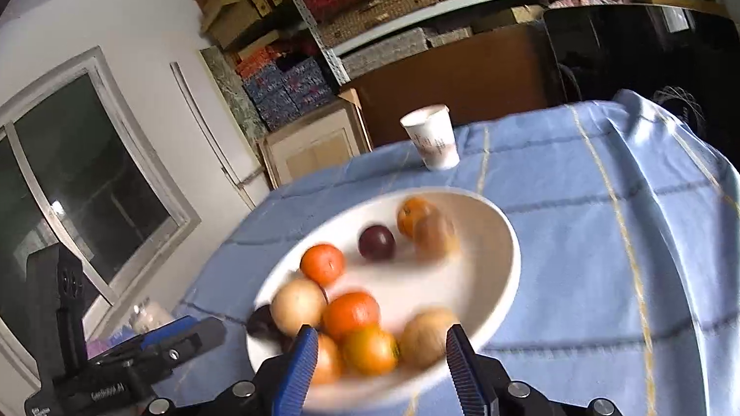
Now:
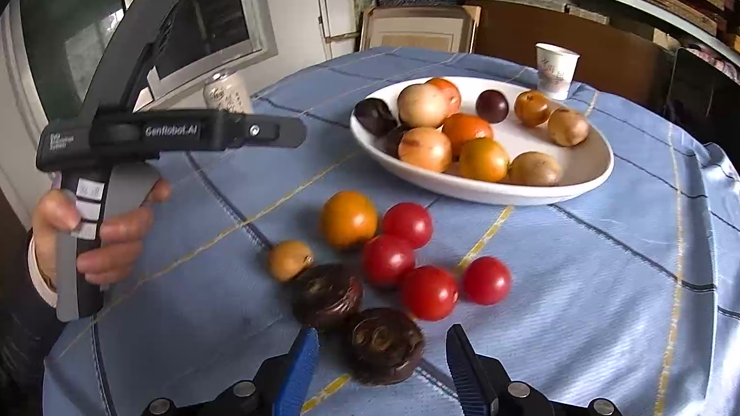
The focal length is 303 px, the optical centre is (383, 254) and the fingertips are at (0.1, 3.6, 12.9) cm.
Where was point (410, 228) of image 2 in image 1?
out of view
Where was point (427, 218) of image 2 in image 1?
out of view
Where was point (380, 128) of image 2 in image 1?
[274, 338]
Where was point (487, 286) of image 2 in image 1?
out of view
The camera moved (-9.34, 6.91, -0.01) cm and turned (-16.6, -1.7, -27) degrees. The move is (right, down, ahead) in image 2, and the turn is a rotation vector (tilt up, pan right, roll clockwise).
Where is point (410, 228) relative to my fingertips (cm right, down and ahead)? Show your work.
In image 1: out of view, so can't triangulate
Depth by eye ≈ 18.0 cm
Right of the camera = (x − centre x) × depth / focal length = (410 − 383) × 18.0 / 303 = 1.6 cm
Down from the camera = (y − centre y) × depth / focal length = (228 − 254) × 18.0 / 303 = -1.5 cm
Offset = (right, down, depth) − fingertips = (1.6, -1.5, 18.0) − (0.1, 3.6, 12.9) = (1.5, -5.1, 5.1) cm
Between the fingers? no
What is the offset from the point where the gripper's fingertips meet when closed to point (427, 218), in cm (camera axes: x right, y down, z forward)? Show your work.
In image 1: out of view, so can't triangulate
Depth by eye ≈ 18.5 cm
Right of the camera = (x − centre x) × depth / focal length = (427 − 383) × 18.5 / 303 = 2.7 cm
Down from the camera = (y − centre y) × depth / focal length = (218 − 254) × 18.5 / 303 = -2.2 cm
Offset = (right, down, depth) − fingertips = (2.7, -2.2, 18.5) − (0.1, 3.6, 12.9) = (2.6, -5.8, 5.6) cm
Between the fingers? no
